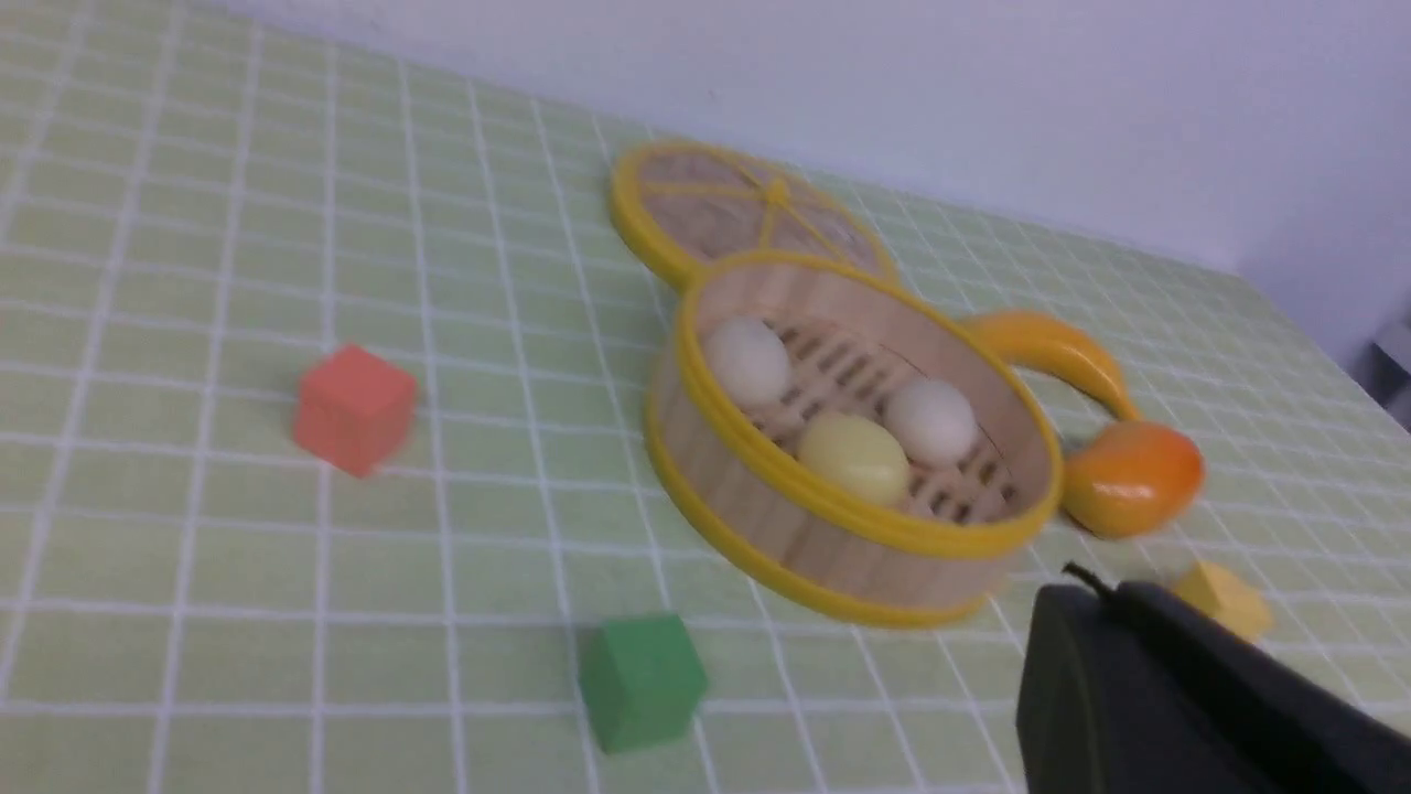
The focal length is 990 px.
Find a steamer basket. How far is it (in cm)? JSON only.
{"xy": [898, 566], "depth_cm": 45.7}
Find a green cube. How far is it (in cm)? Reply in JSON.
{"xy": [639, 665], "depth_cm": 37.1}
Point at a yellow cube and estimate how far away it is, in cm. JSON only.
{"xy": [1207, 588], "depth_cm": 56.1}
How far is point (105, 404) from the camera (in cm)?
41.0
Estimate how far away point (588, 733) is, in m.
0.380
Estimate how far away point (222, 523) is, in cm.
39.0
